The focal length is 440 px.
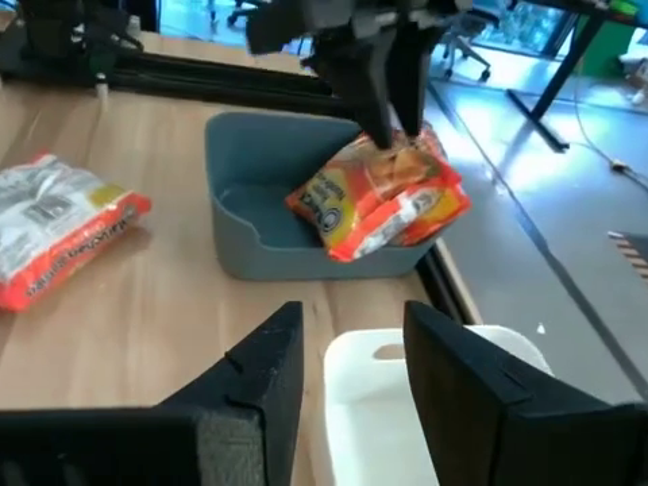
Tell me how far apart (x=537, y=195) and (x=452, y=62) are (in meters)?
1.48

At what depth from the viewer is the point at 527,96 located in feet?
10.44

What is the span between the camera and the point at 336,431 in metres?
0.29

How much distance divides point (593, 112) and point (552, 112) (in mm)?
454

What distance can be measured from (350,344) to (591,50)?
4.50m

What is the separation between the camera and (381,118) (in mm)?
286

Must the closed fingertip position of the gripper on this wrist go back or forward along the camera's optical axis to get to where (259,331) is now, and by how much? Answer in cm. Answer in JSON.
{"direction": "back", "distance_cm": 2.4}

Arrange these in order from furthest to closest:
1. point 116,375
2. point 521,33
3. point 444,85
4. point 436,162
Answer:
point 521,33 > point 444,85 > point 436,162 > point 116,375

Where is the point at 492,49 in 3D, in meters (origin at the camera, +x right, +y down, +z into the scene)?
(1.376, -1.588, 3.579)

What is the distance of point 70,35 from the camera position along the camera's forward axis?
47.1 cm

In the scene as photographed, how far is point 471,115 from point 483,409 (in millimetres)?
3024

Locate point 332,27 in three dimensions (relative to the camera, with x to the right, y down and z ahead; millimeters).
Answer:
(4, -112, 226)

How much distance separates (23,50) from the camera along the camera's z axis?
470 millimetres

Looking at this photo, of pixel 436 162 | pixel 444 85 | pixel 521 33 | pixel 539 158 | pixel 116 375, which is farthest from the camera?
pixel 521 33

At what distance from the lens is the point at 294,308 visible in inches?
3.89

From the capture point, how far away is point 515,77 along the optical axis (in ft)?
11.09

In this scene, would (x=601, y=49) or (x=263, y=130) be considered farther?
(x=601, y=49)

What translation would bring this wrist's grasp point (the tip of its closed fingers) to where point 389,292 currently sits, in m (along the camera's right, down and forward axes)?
(0.049, 0.025, 0.279)

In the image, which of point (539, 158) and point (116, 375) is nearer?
point (116, 375)

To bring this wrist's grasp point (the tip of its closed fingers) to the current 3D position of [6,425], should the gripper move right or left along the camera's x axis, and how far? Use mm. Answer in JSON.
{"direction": "left", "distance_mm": 34}

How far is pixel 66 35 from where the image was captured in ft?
1.53

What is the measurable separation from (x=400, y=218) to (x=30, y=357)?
0.27 meters

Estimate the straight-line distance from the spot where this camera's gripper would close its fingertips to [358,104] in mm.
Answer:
210

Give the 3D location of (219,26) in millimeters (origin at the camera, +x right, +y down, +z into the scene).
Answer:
(-691, -1428, 2859)

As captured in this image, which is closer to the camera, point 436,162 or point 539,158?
point 436,162

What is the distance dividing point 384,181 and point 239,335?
0.16 metres

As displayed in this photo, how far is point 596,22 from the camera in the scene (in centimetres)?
255.7
